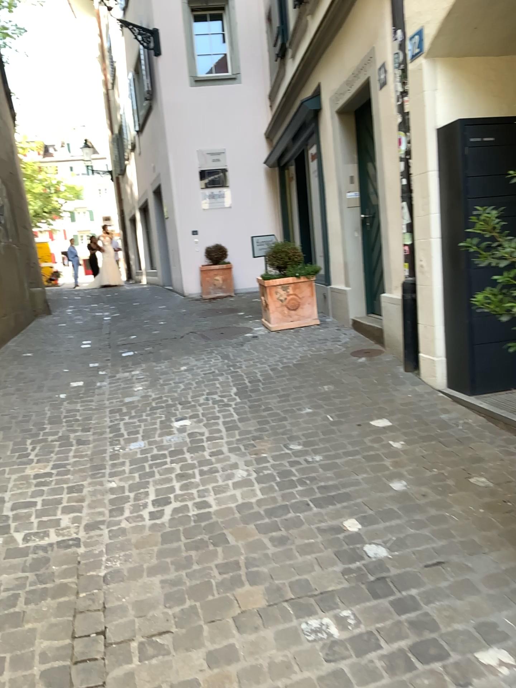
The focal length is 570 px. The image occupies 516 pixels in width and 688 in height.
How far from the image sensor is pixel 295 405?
3.89 m

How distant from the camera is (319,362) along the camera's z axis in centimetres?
475

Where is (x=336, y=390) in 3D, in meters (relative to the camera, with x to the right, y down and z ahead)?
(0.55, 0.34, 4.11)

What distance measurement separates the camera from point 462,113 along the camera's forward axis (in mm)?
3641

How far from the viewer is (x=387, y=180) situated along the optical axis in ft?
13.9

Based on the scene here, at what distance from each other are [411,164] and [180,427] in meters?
2.37

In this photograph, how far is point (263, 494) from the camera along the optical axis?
8.98 feet

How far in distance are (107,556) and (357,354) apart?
2.97m

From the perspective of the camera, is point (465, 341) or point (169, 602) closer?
point (169, 602)

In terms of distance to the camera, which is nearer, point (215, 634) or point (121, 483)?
point (215, 634)

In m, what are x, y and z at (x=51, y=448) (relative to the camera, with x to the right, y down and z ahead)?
(-1.27, 0.65, 3.49)

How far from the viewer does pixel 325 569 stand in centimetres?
214

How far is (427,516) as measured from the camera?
2.43 meters

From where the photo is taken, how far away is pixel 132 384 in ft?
15.7

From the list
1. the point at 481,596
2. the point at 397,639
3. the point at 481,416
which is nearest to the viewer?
the point at 397,639

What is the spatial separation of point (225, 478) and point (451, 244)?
2081 millimetres

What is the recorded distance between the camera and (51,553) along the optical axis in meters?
2.40

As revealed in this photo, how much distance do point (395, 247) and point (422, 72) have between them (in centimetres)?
121

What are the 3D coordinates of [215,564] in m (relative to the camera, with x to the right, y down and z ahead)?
(-0.17, 0.87, 2.24)

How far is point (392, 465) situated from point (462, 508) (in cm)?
50

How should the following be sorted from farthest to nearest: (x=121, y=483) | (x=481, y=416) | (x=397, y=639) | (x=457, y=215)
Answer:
(x=457, y=215) → (x=481, y=416) → (x=121, y=483) → (x=397, y=639)

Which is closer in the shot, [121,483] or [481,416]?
[121,483]

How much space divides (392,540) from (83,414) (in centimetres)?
257
